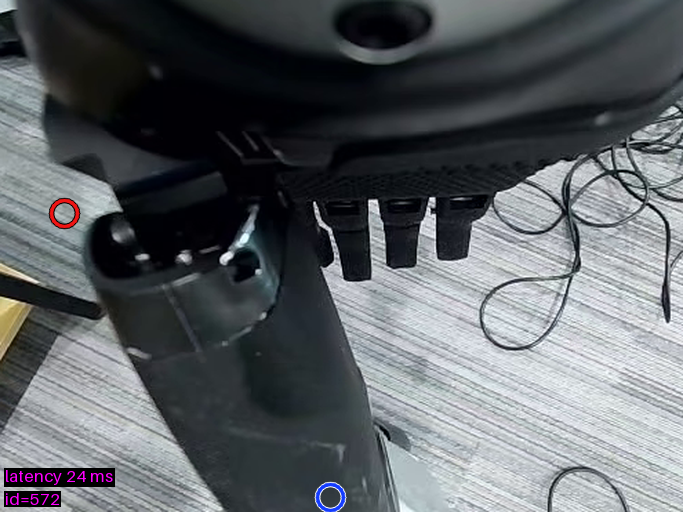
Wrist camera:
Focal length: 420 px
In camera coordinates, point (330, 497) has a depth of 8.1cm.
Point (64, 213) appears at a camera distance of 70.6cm.
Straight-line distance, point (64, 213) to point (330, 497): 77.6cm.
